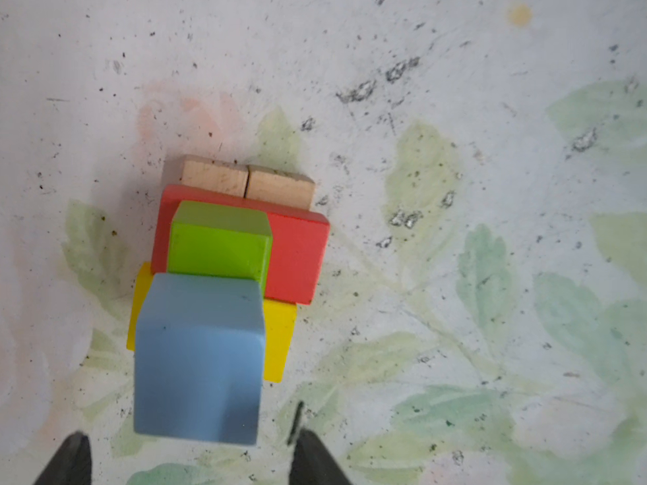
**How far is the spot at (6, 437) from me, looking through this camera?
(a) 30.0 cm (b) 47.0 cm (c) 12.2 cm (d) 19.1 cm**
(d) 19.1 cm

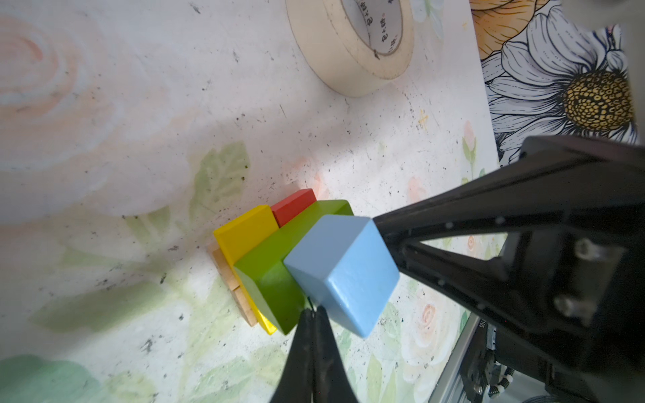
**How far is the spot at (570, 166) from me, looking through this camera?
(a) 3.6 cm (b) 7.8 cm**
(b) 7.8 cm

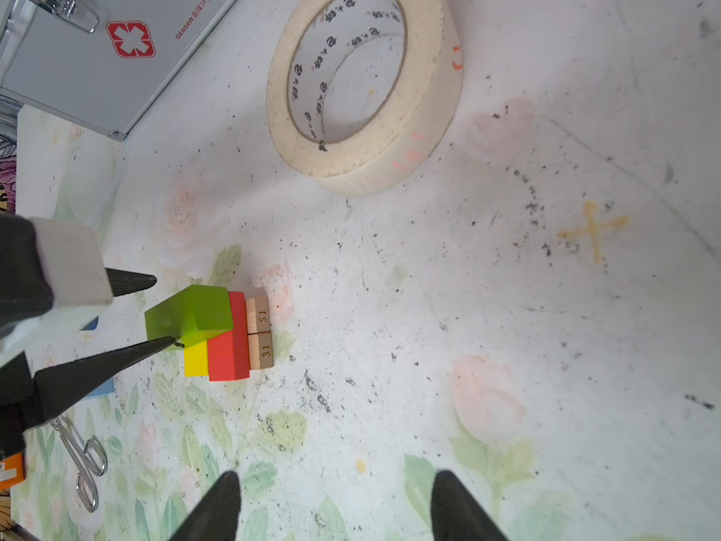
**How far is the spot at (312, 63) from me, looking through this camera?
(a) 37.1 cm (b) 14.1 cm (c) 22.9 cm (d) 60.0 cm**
(c) 22.9 cm

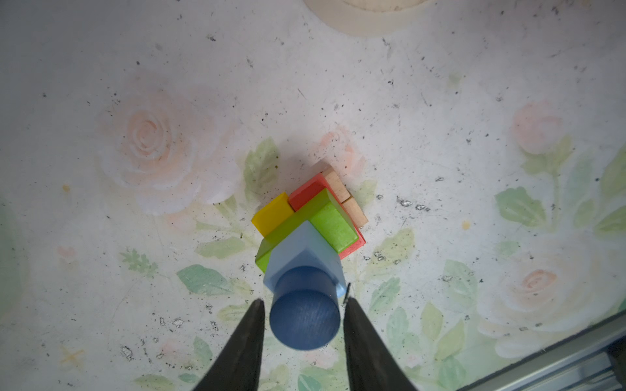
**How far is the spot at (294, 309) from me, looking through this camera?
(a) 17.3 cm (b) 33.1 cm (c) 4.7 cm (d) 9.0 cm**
(d) 9.0 cm

